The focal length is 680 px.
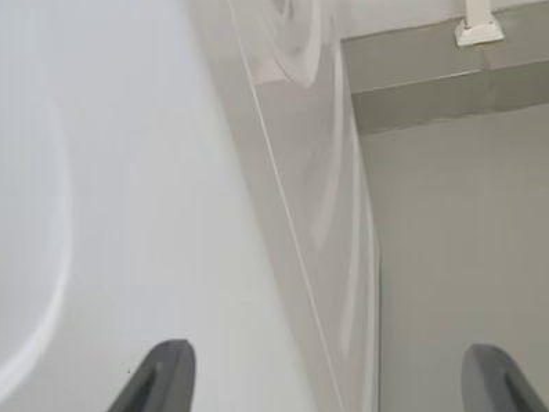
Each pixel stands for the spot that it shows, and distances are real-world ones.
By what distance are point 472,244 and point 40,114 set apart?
54.4 cm

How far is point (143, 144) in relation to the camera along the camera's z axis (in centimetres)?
26.3

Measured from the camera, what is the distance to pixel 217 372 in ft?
1.08

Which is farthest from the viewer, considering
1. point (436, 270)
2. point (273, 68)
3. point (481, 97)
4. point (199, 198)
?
point (481, 97)

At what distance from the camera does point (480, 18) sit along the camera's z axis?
0.92m

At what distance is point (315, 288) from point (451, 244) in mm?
424

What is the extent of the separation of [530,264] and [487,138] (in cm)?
26.4

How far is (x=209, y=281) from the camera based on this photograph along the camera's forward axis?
29.7 cm

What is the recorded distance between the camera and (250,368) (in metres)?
0.33

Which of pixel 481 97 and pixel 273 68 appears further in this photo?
pixel 481 97

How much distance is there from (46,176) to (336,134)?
0.869 ft

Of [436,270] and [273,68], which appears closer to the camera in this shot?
[273,68]

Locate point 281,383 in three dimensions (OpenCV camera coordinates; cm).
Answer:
(0.4, 8.8, 33.0)

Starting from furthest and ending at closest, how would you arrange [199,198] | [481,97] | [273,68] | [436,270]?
[481,97]
[436,270]
[273,68]
[199,198]

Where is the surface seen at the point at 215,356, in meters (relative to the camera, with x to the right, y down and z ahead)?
(-0.028, 0.072, 0.323)

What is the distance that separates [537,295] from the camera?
63.8 centimetres

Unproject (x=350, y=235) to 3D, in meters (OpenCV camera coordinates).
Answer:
(0.060, 0.023, 0.518)

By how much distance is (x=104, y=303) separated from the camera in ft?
1.02

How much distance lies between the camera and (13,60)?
0.27 meters

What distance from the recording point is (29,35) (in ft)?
0.80

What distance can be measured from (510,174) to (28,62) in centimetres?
66.2

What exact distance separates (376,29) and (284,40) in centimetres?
65.5
